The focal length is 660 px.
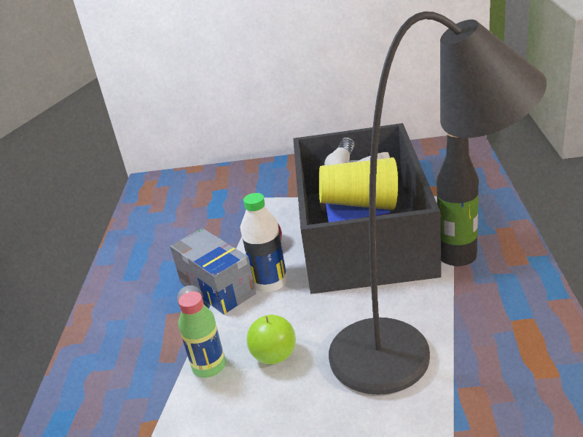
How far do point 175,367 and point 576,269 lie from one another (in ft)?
4.541

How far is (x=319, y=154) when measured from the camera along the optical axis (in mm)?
1202

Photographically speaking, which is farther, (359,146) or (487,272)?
(359,146)

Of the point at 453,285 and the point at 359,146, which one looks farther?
the point at 359,146

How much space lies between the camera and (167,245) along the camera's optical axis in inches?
46.28

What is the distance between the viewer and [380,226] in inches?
37.09

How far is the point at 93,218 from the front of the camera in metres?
2.509

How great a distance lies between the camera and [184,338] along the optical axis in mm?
857

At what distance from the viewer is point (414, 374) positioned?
2.696 feet

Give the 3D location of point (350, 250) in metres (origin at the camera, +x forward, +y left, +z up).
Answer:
(0.963, -0.087, -0.046)

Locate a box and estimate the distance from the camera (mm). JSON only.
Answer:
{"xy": [214, 269], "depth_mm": 965}

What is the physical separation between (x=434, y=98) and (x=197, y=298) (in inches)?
29.21

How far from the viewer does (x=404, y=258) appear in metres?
0.975

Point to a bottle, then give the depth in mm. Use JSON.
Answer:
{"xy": [458, 204], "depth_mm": 953}

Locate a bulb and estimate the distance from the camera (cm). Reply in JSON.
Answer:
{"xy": [341, 152], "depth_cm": 111.7}

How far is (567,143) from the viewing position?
236.6 cm

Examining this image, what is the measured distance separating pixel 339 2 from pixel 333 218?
1.530ft

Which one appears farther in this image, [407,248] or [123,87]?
[123,87]

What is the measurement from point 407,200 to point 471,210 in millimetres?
228

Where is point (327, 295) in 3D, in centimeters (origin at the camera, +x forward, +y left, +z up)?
(99.8, -5.5, -11.7)
